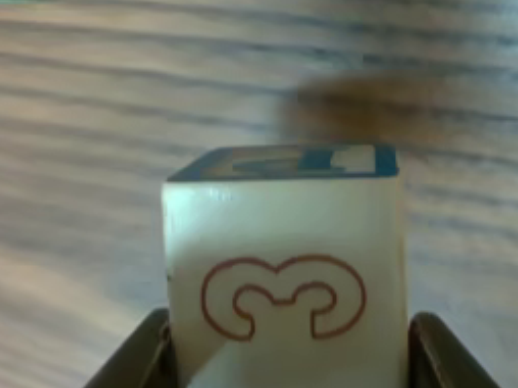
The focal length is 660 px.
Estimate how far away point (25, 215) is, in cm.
15.4
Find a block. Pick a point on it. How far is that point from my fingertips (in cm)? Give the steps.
Where the fingertips would meet: at (290, 350), depth ≈ 9.5 cm
Block: at (282, 213), depth ≈ 8.2 cm
Forward = object depth - fingertip depth = 8.2 - 9.5 = -1.3 cm
Right of the fingertips ≈ -0.1 cm
Down from the fingertips ≈ -2.2 cm
Distance = sqrt(forward^2 + right^2 + down^2) = sqrt((-1.3)^2 + (-0.1)^2 + (-2.2)^2) = 2.6 cm
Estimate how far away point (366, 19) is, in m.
0.133
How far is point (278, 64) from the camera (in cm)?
13.8
